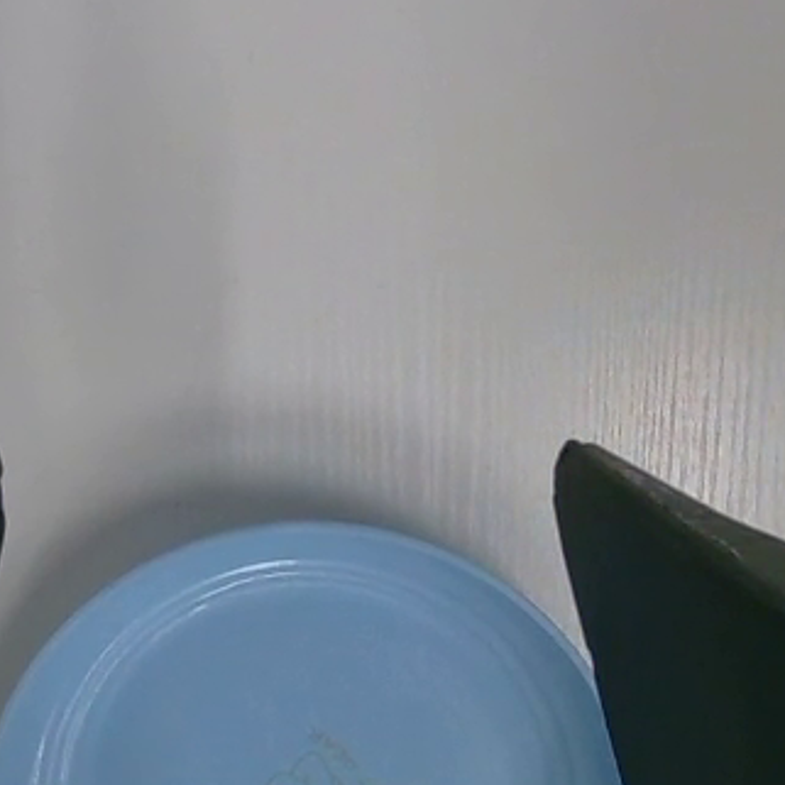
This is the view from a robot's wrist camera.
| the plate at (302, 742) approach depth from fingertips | 0.7 in |
